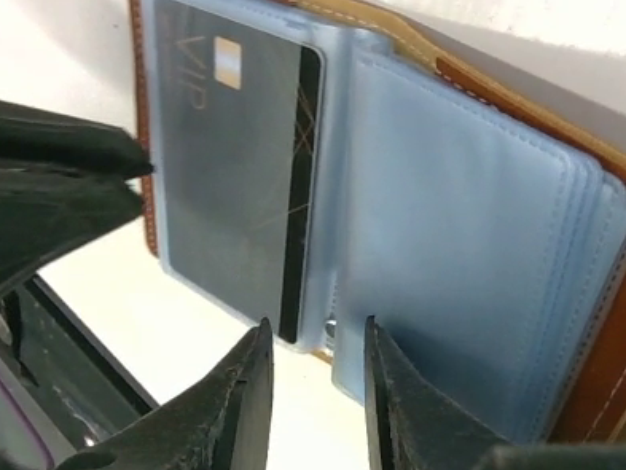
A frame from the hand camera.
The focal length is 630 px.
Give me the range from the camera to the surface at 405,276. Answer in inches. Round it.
Approx. 5 in
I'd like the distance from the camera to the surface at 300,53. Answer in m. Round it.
Approx. 0.13 m
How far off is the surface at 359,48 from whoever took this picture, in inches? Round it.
Approx. 5 in
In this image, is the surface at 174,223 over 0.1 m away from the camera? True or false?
True
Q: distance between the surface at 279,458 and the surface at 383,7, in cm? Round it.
Approx. 18 cm
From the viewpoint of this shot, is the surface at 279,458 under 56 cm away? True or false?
True
